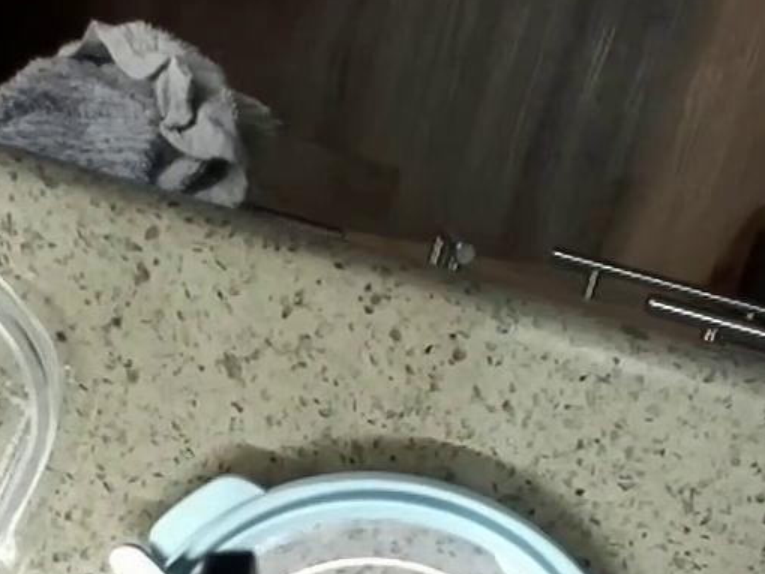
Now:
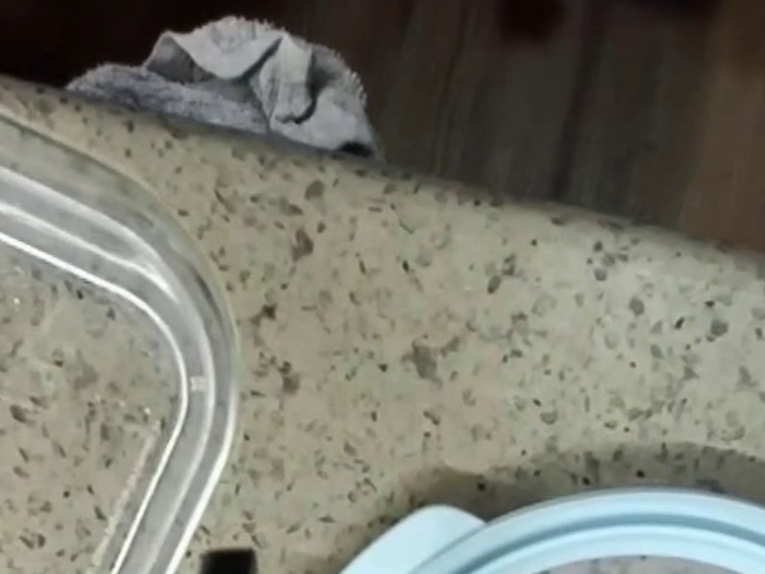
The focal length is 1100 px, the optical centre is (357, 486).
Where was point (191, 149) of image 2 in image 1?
[59, 196]
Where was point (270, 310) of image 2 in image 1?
[117, 321]
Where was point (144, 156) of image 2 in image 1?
[23, 201]
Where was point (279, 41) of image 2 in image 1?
[170, 59]
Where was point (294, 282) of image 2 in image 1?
[135, 301]
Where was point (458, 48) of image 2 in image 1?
out of view
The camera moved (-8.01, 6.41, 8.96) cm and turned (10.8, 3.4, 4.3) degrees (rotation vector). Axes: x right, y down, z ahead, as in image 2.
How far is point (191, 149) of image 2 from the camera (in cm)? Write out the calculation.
Same point in image 1: (59, 196)
Lens distortion: small
Without the rotation = (59, 196) rotated by (-10.8, -3.4, -4.3) degrees = (-16, 431)
Shift in y = 431 - 149 = 282 px
Pixels from centre = 431 - 486 = -55 px
Depth = (focal length * move down - pixels from centre * move ahead) / shift = (1100 * 6.41 - (-55) * 8.96) / 282 = (7051 - (-492.8)) / 282 = 7543.8 / 282 = 26.8 cm
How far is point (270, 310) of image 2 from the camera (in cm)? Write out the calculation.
Same point in image 1: (117, 321)
Lens distortion: small
Without the rotation = (117, 321) rotated by (-10.8, -3.4, -4.3) degrees = (46, 550)
Shift in y = 550 - 310 = 240 px
Pixels from centre = 550 - 486 = 64 px
Depth = (focal length * move down - pixels from centre * move ahead) / shift = (1100 * 6.41 - 64 * 8.96) / 240 = (7051 - 573.44) / 240 = 6477.56 / 240 = 27.0 cm
